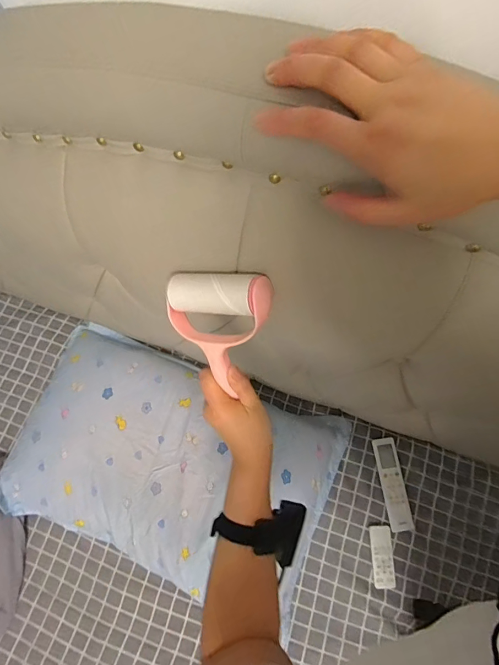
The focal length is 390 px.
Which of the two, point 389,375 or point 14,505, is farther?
point 14,505

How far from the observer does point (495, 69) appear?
41.0cm

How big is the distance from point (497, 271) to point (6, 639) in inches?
43.12

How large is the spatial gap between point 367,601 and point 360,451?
30.2 centimetres

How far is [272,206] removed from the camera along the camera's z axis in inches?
14.03

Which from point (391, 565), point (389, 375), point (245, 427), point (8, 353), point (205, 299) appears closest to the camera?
point (205, 299)

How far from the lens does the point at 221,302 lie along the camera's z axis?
1.289 ft

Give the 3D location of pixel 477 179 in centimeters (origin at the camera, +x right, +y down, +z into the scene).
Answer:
(13.8, -9.3, 23.5)

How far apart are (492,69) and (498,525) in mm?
881

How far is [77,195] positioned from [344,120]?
310 millimetres

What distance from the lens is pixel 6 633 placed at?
800 mm

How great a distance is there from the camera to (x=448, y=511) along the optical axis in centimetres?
86.2

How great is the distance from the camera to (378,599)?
81.5 centimetres

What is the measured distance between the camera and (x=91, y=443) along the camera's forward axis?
2.803 ft

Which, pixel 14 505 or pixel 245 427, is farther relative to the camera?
pixel 14 505

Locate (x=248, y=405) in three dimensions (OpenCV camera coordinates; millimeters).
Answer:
(-1, 83, 443)

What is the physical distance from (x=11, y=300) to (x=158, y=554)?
2.521 feet

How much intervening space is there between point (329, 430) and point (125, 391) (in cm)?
47.7

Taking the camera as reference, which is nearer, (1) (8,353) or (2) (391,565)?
(2) (391,565)

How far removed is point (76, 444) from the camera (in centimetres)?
85.1

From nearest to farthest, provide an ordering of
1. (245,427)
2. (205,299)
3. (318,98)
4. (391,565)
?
(318,98) < (205,299) < (245,427) < (391,565)

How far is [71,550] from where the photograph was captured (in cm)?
86.8

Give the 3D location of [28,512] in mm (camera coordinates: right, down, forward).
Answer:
(-489, 398, 862)
